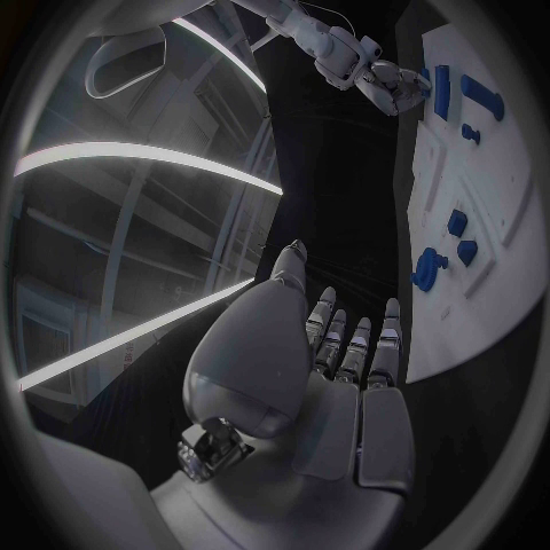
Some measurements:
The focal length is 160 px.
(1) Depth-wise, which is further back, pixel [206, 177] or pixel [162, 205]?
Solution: Pixel [206, 177]
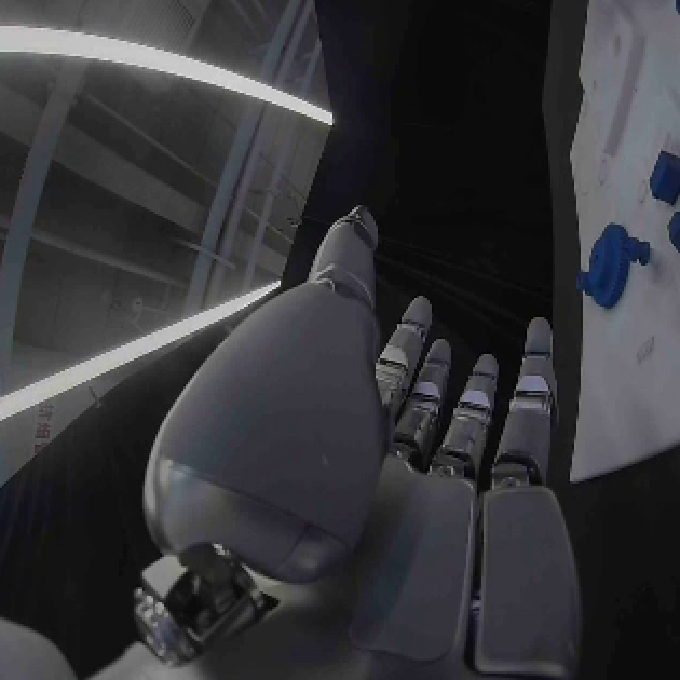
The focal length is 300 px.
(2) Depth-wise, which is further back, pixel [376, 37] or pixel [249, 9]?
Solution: Pixel [249, 9]
